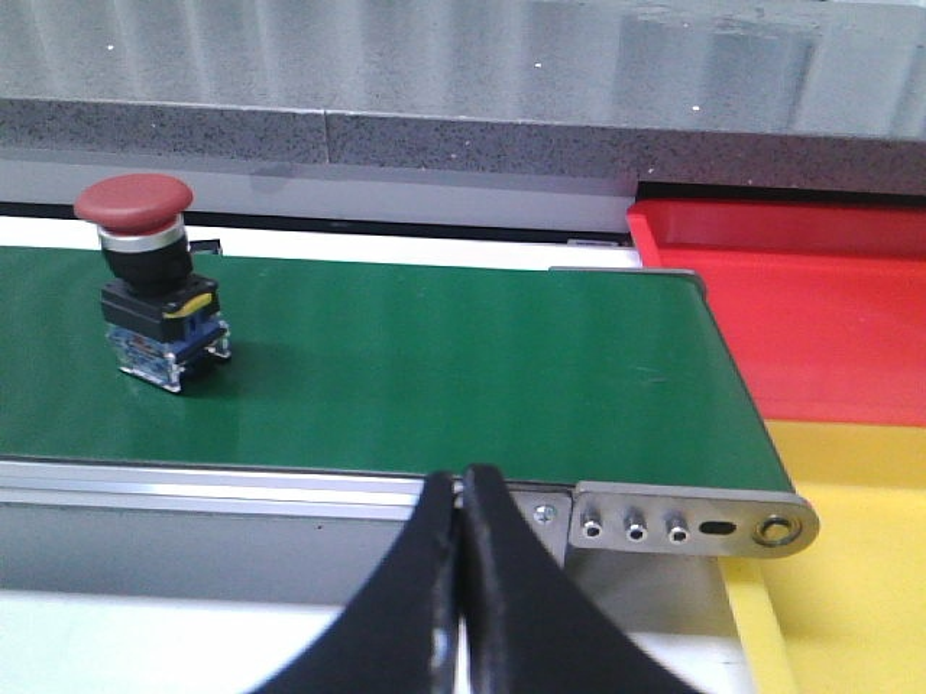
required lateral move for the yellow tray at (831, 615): Right.
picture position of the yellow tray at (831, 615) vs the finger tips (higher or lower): Lower.
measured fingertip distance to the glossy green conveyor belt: 18 cm.
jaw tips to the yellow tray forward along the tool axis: 12 cm.
